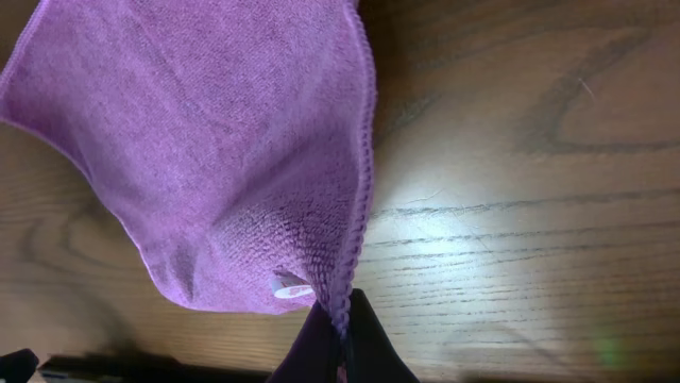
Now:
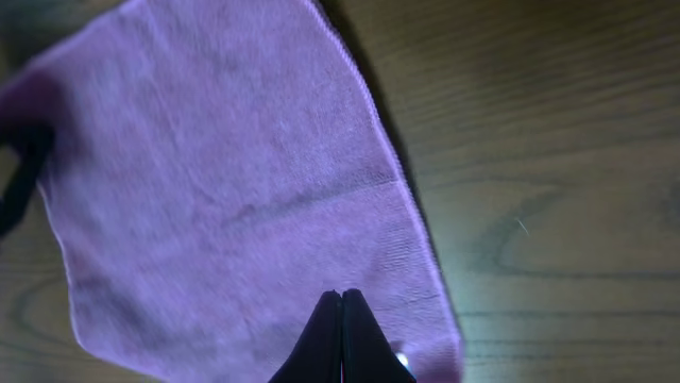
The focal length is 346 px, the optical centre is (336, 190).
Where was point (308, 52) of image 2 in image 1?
out of view
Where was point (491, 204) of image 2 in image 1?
[546, 65]
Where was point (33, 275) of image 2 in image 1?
[67, 204]
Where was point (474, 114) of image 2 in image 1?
out of view
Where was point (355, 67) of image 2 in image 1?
out of view
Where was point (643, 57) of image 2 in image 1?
out of view
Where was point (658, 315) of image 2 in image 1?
out of view
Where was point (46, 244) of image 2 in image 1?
[70, 173]
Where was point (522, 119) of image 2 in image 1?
out of view
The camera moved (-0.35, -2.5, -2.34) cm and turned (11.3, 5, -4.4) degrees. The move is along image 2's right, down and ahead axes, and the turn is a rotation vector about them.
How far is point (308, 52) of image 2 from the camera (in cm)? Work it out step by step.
Match in image 1: out of view, so can't triangulate
Estimated depth ≈ 19.9 cm
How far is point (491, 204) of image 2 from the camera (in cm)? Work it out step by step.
Match in image 1: (546, 65)
Lens distortion: small
Without the rotation = (546, 65) rotated by (-11.3, -5, 4.4) degrees = (504, 155)
Parallax in y = 155 - 204 = -49 px
Pixels from centre = 155 - 190 = -35 px
Depth = (focal length × move down - pixels from centre × move ahead) / parallax = (346 × (-2.5) - (-35) × (-2.34)) / (-49) = (-865 - 81.9) / (-49) = -946.9 / (-49) = 19.3 cm
